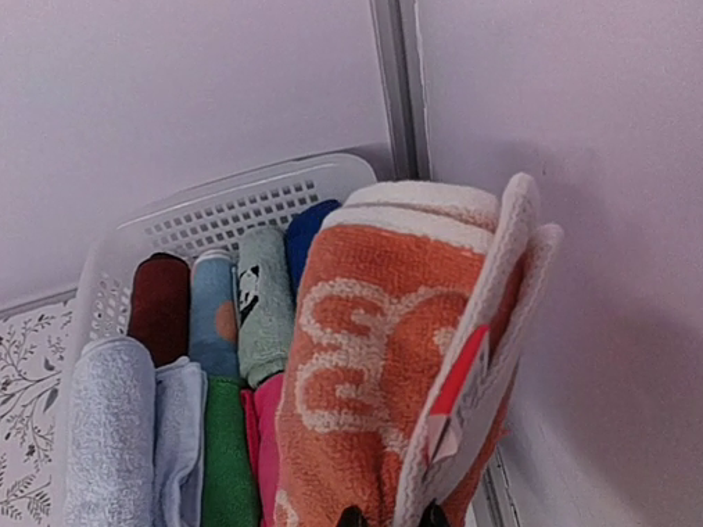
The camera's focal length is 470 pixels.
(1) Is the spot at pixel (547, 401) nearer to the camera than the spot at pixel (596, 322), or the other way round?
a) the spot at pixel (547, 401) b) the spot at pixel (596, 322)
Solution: b
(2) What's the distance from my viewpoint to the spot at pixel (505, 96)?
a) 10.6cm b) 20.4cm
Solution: b
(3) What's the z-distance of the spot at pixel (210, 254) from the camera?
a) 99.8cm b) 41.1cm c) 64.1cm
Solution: b
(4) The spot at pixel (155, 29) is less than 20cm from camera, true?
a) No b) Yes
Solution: a
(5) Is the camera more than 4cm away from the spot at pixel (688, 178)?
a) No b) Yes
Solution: b
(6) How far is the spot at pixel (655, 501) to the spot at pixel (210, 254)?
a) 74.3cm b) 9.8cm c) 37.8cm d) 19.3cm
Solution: c
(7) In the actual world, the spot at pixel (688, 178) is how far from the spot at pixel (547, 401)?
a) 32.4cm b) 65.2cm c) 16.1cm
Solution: c
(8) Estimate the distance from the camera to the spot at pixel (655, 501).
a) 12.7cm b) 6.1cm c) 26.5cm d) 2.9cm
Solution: a
